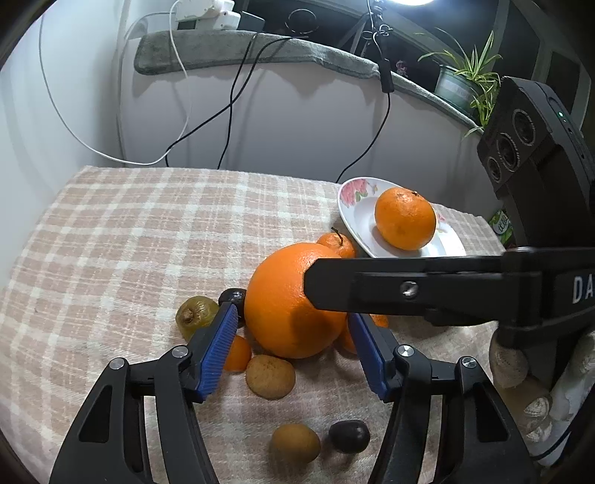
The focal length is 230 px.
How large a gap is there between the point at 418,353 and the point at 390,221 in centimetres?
16.2

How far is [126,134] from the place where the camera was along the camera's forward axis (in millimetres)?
324

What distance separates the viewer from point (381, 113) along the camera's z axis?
375mm

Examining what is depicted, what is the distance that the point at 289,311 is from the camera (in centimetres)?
10.9

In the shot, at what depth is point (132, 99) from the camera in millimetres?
277

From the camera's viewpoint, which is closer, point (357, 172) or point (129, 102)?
point (129, 102)

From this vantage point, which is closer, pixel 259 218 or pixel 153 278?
pixel 153 278

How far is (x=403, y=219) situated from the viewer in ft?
0.66

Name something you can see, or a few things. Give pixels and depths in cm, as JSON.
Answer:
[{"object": "green kiwi", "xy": [195, 315], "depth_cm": 12.1}, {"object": "large orange", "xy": [294, 305], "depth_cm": 11.0}]

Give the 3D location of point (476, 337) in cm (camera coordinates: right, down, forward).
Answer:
(20.4, 10.0, 18.0)

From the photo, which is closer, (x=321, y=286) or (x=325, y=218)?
(x=321, y=286)

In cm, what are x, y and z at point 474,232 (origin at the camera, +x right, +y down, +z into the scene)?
(36.3, -3.1, 35.4)

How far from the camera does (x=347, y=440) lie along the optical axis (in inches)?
3.61

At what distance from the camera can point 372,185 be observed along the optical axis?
0.28m

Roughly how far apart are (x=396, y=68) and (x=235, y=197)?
3.736 ft

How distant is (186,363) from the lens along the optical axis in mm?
69

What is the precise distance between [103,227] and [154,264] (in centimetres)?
8.2

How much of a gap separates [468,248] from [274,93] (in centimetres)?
42.5
